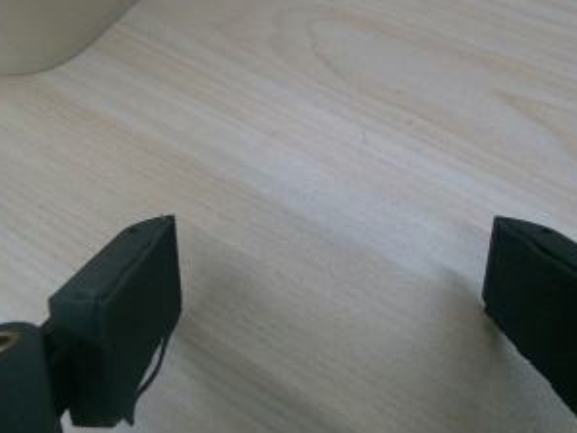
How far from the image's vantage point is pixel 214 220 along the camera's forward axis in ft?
0.39

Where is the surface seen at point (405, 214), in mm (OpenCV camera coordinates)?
(32, -1, 117)

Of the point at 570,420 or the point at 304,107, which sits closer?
the point at 570,420

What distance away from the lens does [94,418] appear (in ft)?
0.21

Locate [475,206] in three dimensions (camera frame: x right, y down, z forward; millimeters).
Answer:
(52, -3, 117)

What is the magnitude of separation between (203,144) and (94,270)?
0.228 ft

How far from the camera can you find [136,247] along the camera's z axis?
0.08 meters

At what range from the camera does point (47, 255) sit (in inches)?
4.58

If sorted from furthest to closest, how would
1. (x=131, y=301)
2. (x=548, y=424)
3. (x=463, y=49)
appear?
(x=463, y=49), (x=548, y=424), (x=131, y=301)

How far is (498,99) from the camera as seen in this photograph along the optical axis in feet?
0.44

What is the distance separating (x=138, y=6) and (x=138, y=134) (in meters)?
0.06

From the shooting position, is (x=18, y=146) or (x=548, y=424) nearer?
(x=548, y=424)

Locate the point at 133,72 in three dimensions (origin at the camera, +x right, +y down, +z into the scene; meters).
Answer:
(-0.054, -0.050, 0.146)

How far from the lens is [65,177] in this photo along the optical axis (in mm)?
127

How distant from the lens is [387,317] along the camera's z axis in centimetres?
10.5

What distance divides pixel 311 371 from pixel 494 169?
0.08 m

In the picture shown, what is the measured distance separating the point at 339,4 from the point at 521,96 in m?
0.07

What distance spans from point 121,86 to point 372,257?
0.331ft

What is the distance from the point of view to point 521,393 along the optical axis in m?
0.10

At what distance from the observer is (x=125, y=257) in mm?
73

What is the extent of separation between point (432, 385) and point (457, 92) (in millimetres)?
90

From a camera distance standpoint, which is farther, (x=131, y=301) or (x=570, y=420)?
(x=570, y=420)

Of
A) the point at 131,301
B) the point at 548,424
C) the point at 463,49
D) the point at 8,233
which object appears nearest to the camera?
the point at 131,301
